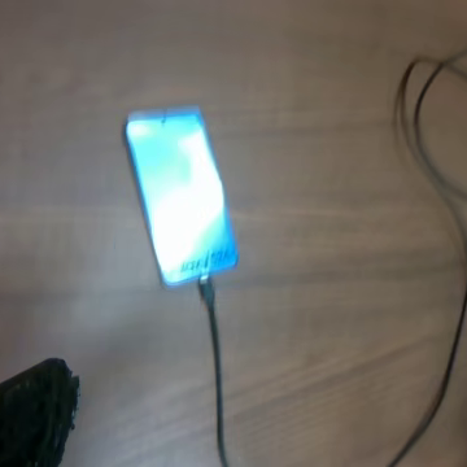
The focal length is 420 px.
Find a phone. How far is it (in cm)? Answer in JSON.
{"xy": [170, 151], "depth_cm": 40.1}
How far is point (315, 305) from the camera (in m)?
0.459
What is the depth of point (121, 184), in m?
0.386
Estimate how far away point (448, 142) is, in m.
0.580
